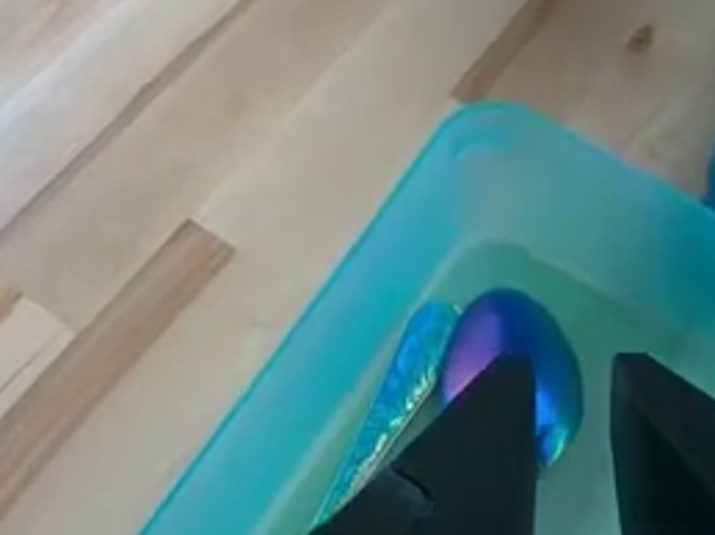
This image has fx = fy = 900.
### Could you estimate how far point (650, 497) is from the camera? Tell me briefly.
Depth: 8.5 cm.

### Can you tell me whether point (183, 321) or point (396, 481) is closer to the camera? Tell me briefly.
Should be point (396, 481).

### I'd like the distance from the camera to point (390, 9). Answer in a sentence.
Its depth is about 35.7 cm.

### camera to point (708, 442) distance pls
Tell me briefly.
About 7.6 cm from the camera.

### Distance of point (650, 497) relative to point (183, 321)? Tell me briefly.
Approximately 24.0 cm.

